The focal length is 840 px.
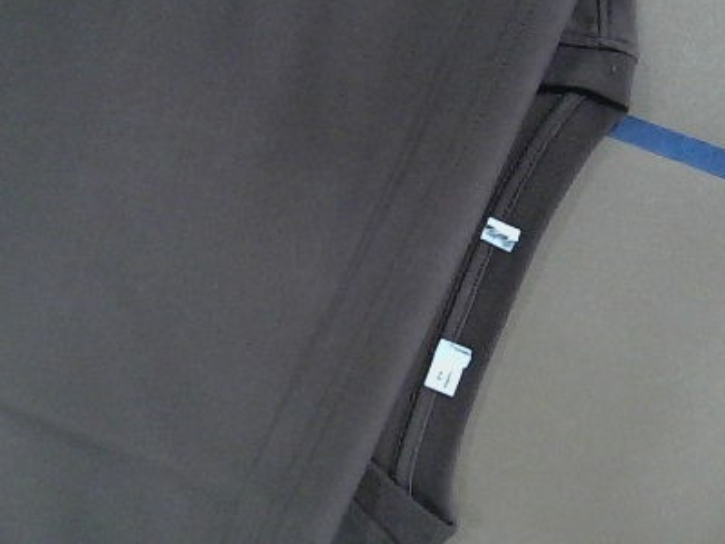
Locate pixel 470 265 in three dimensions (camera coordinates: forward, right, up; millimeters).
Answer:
(315, 41, 2)

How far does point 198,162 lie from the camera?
0.346 m

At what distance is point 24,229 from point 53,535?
0.129 m

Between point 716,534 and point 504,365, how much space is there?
0.094 metres

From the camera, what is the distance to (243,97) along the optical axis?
0.342m

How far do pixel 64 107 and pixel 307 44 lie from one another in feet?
0.363

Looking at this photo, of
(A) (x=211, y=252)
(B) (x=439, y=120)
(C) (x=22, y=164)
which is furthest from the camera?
(C) (x=22, y=164)

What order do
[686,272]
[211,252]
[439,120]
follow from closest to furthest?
[686,272] → [439,120] → [211,252]

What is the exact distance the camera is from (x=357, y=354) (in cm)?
32.4

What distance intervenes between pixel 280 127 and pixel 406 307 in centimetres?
8.9

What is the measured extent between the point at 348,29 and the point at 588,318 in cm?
14.6

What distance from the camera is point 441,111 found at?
12.64 inches

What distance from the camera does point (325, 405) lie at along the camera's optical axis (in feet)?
1.072

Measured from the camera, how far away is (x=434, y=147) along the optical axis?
1.053ft

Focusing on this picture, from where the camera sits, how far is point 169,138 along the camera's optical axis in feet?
1.147

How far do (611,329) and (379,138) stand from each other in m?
0.114

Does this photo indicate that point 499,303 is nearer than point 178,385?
Yes

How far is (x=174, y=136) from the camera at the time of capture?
349mm

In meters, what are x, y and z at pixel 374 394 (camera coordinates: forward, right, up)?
(0.321, 0.005, -0.047)

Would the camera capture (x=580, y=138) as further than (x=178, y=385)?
No

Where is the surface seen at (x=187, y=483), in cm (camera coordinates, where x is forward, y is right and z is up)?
(34.1, -7.0, -8.4)

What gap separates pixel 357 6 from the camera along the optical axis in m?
0.332
